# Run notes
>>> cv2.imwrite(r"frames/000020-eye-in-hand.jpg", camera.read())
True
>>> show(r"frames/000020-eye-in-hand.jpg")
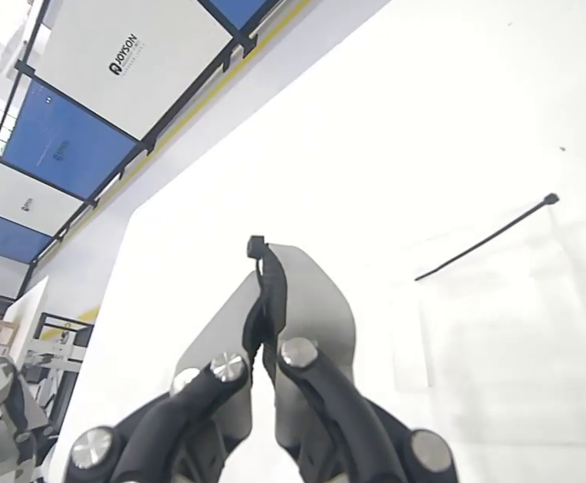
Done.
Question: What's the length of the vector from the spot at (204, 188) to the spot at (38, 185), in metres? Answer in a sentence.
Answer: I'd say 3.97 m.

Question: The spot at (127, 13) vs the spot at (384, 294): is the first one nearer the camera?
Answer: no

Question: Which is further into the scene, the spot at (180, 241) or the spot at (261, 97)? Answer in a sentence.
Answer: I'd go with the spot at (261, 97).

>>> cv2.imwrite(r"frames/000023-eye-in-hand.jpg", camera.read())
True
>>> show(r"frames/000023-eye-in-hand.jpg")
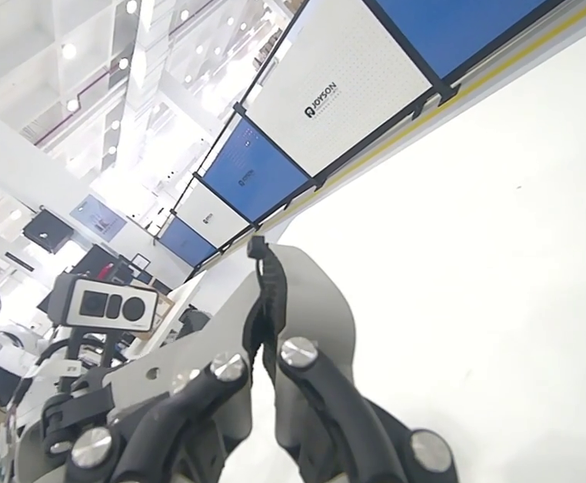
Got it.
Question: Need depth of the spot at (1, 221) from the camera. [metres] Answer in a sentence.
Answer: It's about 5.85 m away.

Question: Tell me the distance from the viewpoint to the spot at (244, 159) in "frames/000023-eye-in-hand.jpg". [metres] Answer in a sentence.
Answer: The camera is 3.67 m from the spot at (244, 159) in "frames/000023-eye-in-hand.jpg".

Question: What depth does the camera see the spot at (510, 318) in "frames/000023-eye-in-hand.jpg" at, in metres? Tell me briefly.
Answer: About 0.23 m.

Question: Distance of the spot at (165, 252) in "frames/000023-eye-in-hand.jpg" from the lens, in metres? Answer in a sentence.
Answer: That's 5.79 m.

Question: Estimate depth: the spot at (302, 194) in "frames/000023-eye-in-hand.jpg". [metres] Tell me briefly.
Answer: Estimated at 3.73 m.

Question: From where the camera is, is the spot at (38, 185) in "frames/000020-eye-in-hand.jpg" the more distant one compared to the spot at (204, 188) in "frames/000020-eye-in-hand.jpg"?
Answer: yes

